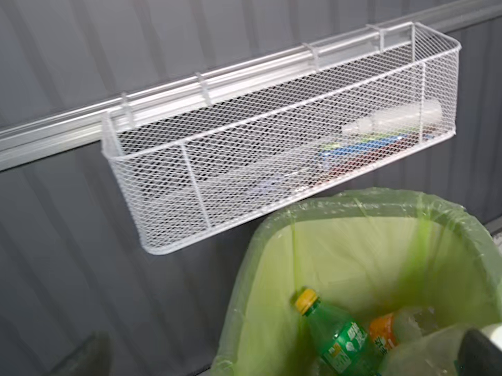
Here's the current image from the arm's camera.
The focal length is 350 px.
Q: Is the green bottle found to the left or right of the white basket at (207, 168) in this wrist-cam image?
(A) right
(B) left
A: (A)
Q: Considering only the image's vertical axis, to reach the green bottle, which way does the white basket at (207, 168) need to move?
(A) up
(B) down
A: (B)
